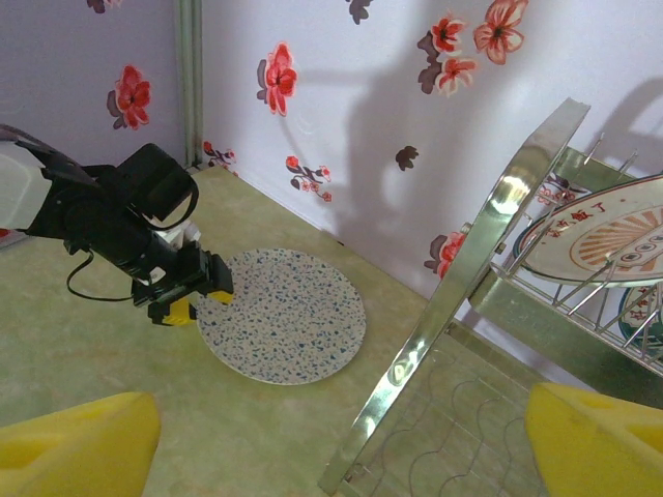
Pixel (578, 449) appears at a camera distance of 0.07 metres.
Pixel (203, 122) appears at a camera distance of 0.85 metres.
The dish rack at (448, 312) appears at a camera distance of 0.31 metres.
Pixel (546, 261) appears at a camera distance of 0.29 metres.
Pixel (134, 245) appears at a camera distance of 0.41 metres.
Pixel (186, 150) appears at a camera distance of 0.88 metres.
